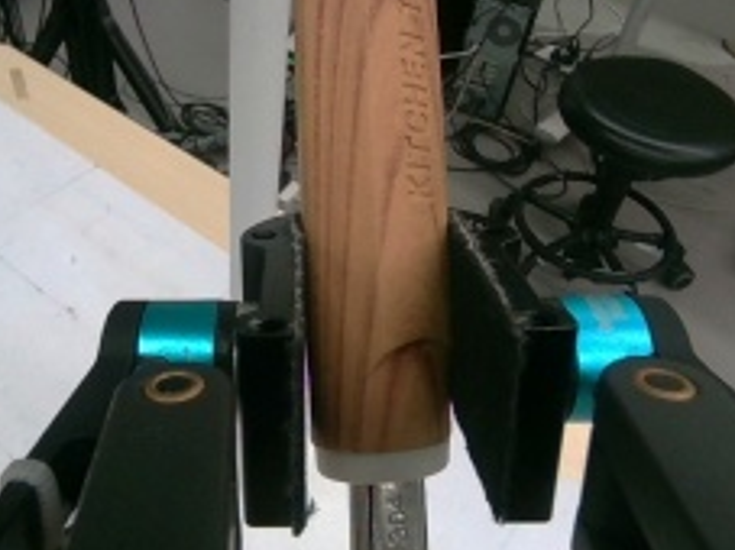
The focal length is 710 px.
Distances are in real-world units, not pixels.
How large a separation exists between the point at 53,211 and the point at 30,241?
0.128ft

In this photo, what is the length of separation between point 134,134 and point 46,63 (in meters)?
0.984

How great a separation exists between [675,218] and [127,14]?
1647 millimetres

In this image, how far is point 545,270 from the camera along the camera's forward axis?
153.4 cm

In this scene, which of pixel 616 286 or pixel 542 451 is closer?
pixel 542 451

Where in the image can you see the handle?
[370,182]

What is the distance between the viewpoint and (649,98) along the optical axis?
49.55 inches

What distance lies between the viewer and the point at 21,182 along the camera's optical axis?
0.616m

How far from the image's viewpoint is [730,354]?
148.0 cm

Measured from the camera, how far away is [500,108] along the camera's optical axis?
1900 mm

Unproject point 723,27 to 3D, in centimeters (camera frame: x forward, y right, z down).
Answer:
(219.8, 107.0, -75.2)

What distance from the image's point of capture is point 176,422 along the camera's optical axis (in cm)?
6.2

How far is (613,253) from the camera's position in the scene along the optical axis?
58.24 inches

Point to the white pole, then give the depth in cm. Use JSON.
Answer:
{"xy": [260, 37], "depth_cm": 21.1}

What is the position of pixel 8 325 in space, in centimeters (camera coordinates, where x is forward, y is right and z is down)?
(51.0, -27.2, 3.8)

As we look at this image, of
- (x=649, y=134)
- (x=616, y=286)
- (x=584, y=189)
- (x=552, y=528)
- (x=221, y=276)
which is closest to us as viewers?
(x=552, y=528)

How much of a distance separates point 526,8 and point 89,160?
134.4 centimetres

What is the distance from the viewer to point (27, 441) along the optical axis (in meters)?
0.450

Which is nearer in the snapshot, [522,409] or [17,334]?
[522,409]
